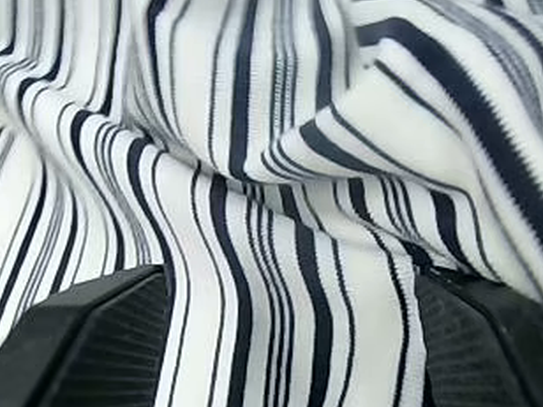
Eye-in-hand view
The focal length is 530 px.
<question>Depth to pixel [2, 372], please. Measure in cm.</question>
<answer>6.3 cm</answer>
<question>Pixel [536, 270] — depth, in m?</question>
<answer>0.071 m</answer>
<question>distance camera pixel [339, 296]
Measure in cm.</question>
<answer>10.9 cm</answer>
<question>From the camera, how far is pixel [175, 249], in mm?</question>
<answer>134 mm</answer>
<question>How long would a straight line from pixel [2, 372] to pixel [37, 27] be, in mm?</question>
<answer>152 mm</answer>
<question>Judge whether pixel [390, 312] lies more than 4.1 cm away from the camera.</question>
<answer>yes</answer>
